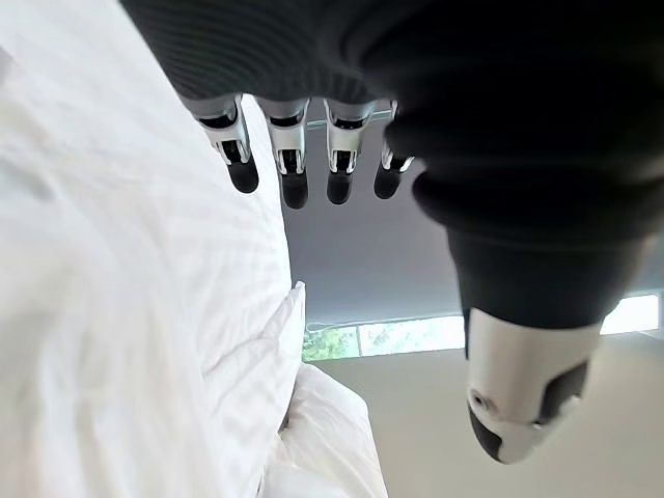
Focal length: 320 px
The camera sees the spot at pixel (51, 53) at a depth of 18 centimetres.
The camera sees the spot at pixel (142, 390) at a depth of 19 centimetres.
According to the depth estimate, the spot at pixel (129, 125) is 25 centimetres from the camera.
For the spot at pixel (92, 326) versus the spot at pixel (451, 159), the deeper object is the spot at pixel (92, 326).
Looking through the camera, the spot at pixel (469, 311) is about 6 centimetres away.
